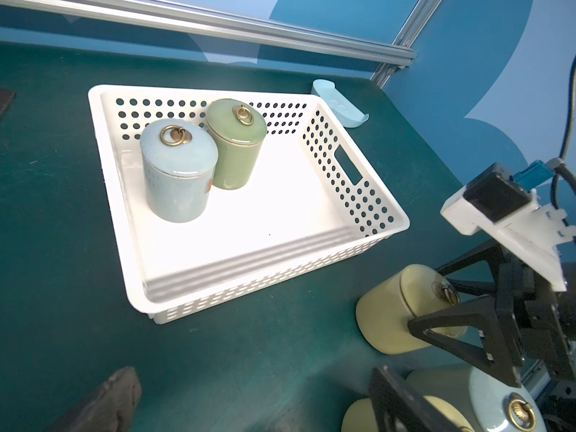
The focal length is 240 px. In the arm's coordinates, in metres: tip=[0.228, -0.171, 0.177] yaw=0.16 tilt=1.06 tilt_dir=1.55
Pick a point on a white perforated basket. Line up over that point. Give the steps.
White perforated basket: at (301, 219)
Going straight down, the gripper lands at: (204, 386)
Gap right in the image ≈ 0.122 m
Gap up in the image ≈ 0.200 m
Image right, in the arm's axes = (cos(yaw), sin(yaw)) = (cos(0.16), sin(0.16)) = (0.987, 0.159)
Image up, in the arm's axes = (-sin(yaw), cos(yaw)) = (-0.159, 0.987)
Move = gap right * image right + gap up * image up = 0.122 * (0.987, 0.159) + 0.200 * (-0.159, 0.987) = (0.089, 0.217) m
Target = tip + move = (0.228, -0.171) + (0.089, 0.217) = (0.317, 0.046) m
Distance to move = sqrt(0.089^2 + 0.217^2) = 0.235 m
Lined up already (within 0.02 m)? 0.235 >= 0.02, so no
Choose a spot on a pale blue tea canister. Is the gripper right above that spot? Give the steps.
Pale blue tea canister: at (179, 147)
Going straight down, the gripper lands at: (204, 386)
Gap right in the image ≈ -0.056 m
Gap up in the image ≈ 0.187 m
Image right, in the arm's axes = (cos(yaw), sin(yaw)) = (cos(0.16), sin(0.16)) = (0.987, 0.159)
Image up, in the arm's axes = (-sin(yaw), cos(yaw)) = (-0.159, 0.987)
Move = gap right * image right + gap up * image up = -0.056 * (0.987, 0.159) + 0.187 * (-0.159, 0.987) = (-0.085, 0.176) m
Target = tip + move = (0.228, -0.171) + (-0.085, 0.176) = (0.143, 0.005) m
Distance to move = sqrt((-0.085)^2 + 0.176^2) = 0.195 m
Lined up (within 0.02 m)? 0.195 >= 0.02, so no
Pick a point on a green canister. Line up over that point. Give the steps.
Green canister: at (236, 126)
Going straight down, the gripper lands at: (204, 386)
Gap right in the image ≈ 0.001 m
Gap up in the image ≈ 0.243 m
Image right, in the arm's axes = (cos(yaw), sin(yaw)) = (cos(0.16), sin(0.16)) = (0.987, 0.159)
Image up, in the arm's axes = (-sin(yaw), cos(yaw)) = (-0.159, 0.987)
Move = gap right * image right + gap up * image up = 0.001 * (0.987, 0.159) + 0.243 * (-0.159, 0.987) = (-0.038, 0.240) m
Target = tip + move = (0.228, -0.171) + (-0.038, 0.240) = (0.190, 0.069) m
Distance to move = sqrt((-0.038)^2 + 0.240^2) = 0.243 m
Lined up already (within 0.02 m)? 0.243 >= 0.02, so no
